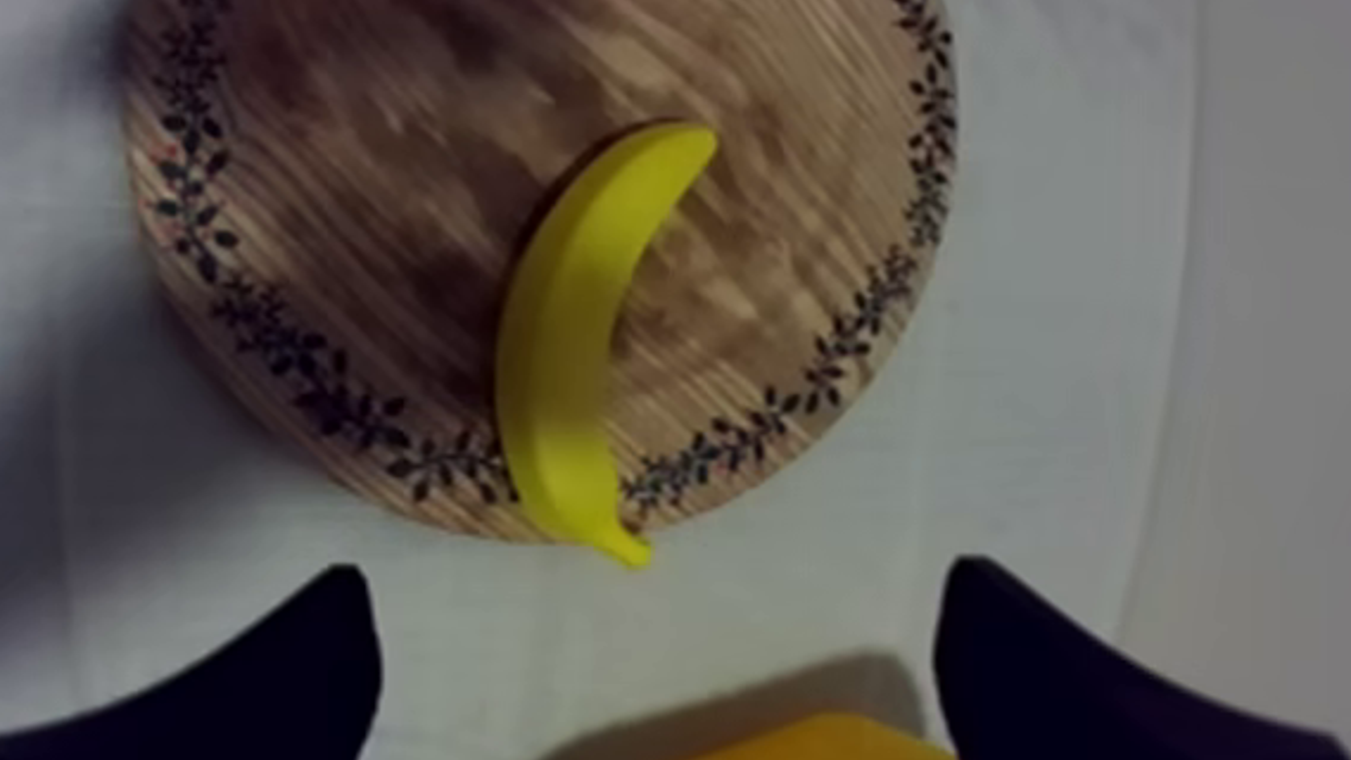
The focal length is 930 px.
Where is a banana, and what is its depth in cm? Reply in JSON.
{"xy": [573, 343], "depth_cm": 26.5}
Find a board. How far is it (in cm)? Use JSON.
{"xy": [347, 153], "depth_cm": 25.5}
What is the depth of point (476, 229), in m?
0.279
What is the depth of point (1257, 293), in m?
0.443
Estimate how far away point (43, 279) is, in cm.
21.5
